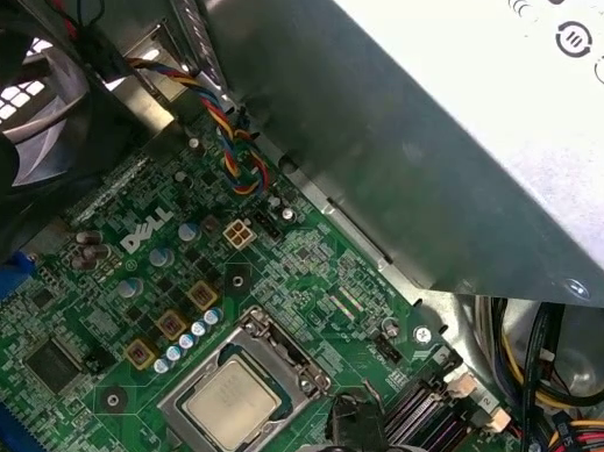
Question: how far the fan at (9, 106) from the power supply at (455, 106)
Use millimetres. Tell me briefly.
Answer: Straight-line distance, the fan at (9, 106) to the power supply at (455, 106): 154 millimeters.

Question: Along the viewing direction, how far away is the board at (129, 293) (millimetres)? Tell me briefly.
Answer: Looking through the camera, the board at (129, 293) is about 209 millimeters away.

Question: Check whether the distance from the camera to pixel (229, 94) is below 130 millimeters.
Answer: No

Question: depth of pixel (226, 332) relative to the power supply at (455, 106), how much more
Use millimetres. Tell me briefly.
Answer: The range offset of pixel (226, 332) beyond the power supply at (455, 106) is 135 millimeters.

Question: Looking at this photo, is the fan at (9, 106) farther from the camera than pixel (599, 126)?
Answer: Yes

